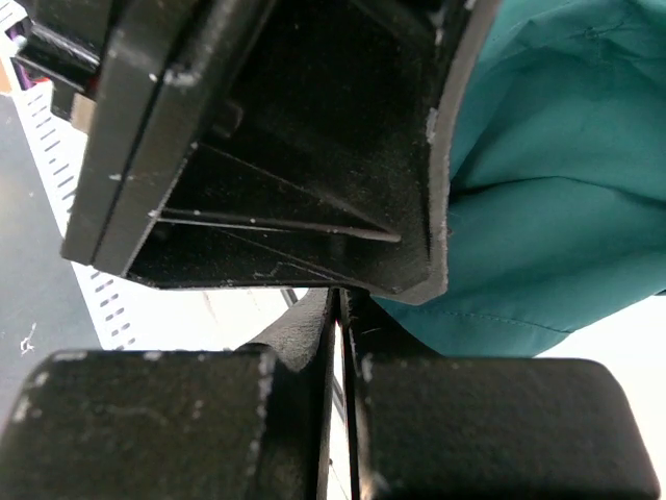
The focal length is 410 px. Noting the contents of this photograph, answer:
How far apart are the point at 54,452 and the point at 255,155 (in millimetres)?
49

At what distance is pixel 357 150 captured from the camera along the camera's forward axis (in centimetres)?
7.3

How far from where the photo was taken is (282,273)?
101 mm

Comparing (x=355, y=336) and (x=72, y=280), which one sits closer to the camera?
(x=355, y=336)

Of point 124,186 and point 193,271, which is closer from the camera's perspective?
point 124,186

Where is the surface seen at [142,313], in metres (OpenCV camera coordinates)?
(-0.139, 0.049, 0.295)

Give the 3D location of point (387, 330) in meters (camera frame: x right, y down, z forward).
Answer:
(0.012, 0.019, 0.093)

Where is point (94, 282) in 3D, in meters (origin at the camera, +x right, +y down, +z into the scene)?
(-0.184, 0.029, 0.311)

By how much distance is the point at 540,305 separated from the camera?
217 mm

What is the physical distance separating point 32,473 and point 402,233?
73mm

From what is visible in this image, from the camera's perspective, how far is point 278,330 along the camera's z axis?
0.10 meters

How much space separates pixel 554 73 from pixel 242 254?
0.23 metres

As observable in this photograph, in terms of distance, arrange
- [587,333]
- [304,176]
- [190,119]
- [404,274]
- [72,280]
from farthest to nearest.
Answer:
1. [72,280]
2. [587,333]
3. [404,274]
4. [304,176]
5. [190,119]

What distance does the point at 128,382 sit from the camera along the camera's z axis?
3.9cm

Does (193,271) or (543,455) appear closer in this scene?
(543,455)

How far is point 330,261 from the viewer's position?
99mm

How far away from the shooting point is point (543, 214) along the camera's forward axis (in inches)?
8.74

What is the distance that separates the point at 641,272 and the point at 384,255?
0.18 m

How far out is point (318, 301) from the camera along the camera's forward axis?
4.60 inches

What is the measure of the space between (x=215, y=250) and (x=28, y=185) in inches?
13.70

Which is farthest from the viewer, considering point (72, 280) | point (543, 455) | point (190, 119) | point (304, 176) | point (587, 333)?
point (72, 280)

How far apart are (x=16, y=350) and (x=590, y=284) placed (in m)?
0.40

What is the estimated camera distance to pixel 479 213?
22.8 centimetres
